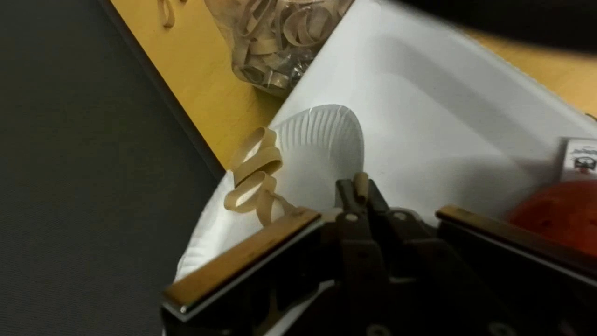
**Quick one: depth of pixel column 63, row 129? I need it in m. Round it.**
0.46 m

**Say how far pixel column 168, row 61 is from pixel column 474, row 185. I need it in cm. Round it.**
54 cm

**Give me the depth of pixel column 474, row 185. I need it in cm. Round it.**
24 cm

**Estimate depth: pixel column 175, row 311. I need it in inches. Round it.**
3 in

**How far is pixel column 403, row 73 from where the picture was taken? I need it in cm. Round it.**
25 cm

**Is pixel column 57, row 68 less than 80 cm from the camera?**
yes

